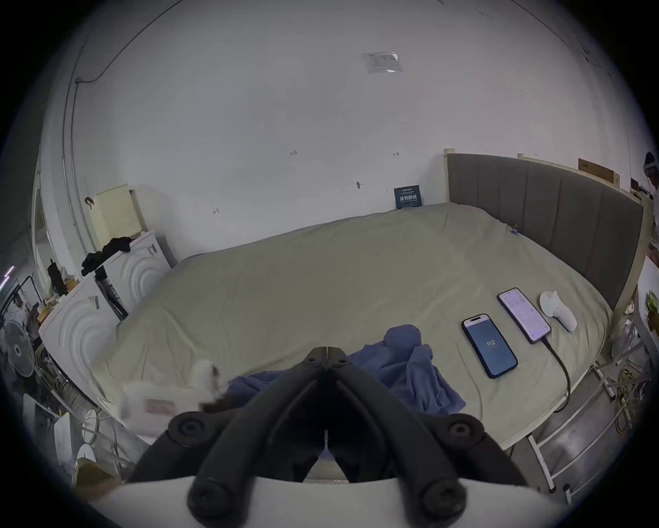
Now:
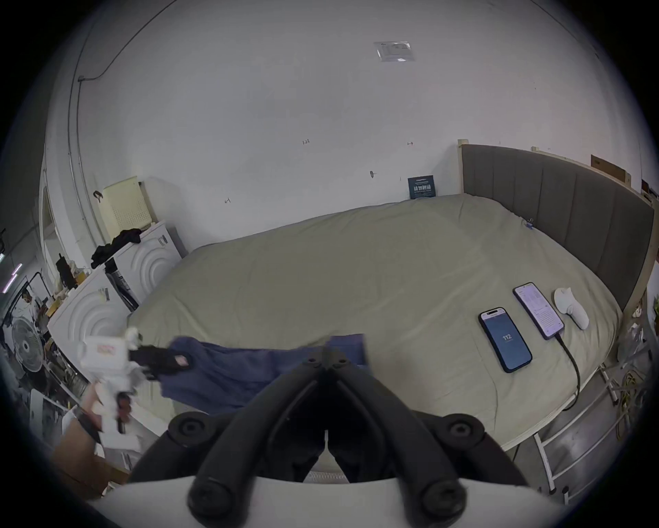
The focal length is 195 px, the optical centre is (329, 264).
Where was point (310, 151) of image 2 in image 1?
[298, 162]
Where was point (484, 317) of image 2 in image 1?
[467, 324]
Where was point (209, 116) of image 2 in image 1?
[199, 126]
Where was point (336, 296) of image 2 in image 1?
[320, 307]
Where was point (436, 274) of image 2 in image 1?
[420, 283]
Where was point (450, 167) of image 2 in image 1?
[435, 176]
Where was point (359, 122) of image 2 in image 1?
[345, 134]
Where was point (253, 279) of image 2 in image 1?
[240, 290]
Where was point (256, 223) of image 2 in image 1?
[244, 233]
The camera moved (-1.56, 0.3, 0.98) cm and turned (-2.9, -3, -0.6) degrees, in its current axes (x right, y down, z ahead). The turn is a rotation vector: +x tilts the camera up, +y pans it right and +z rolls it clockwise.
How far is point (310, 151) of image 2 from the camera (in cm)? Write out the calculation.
Match in image 1: (298, 162)
Lens distortion: too large to triangulate
Estimated depth ≈ 101.9 cm
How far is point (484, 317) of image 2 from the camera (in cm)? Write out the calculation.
Match in image 1: (467, 324)
Lens distortion: too large to triangulate
Estimated depth ≈ 31.8 cm
